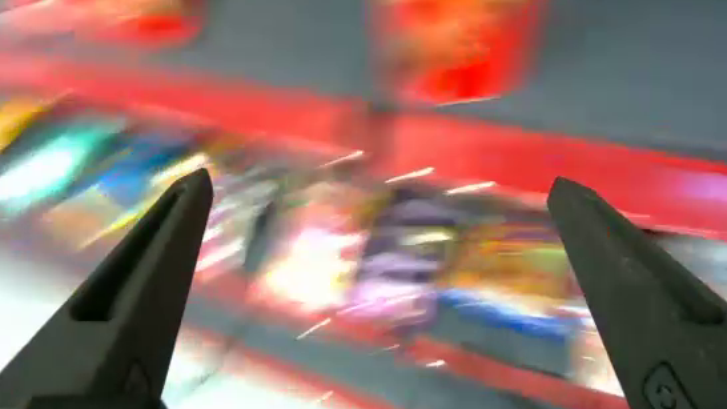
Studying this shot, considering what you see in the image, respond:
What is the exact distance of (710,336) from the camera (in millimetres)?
76

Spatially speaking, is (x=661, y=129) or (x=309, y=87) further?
(x=309, y=87)

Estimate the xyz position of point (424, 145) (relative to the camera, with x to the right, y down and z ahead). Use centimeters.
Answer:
(3.5, -3.4, 25.6)

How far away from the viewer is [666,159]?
21.9 cm

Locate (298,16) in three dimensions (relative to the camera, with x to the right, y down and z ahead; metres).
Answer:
(-0.048, -0.141, 0.329)

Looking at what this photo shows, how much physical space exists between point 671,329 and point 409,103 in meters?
0.199

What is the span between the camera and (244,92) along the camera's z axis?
0.290 meters

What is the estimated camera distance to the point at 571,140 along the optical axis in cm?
22.9

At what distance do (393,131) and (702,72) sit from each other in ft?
0.571

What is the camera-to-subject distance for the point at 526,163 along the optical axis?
0.240 m

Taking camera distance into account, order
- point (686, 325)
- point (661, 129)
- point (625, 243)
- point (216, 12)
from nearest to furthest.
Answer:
point (686, 325) → point (625, 243) → point (661, 129) → point (216, 12)

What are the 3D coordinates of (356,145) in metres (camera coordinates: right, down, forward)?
(-0.004, -0.036, 0.275)

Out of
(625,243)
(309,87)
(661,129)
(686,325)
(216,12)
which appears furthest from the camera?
(216,12)

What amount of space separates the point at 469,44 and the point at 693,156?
0.398 ft

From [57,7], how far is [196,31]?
153 mm

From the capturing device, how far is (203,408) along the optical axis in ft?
3.307

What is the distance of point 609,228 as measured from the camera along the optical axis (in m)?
0.103

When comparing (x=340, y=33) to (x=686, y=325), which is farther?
(x=340, y=33)

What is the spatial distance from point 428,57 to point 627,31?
0.465ft

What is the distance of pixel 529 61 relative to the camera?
0.268 meters

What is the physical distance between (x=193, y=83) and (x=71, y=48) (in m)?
0.143

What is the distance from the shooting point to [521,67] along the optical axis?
26.6 cm

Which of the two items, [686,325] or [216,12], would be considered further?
[216,12]
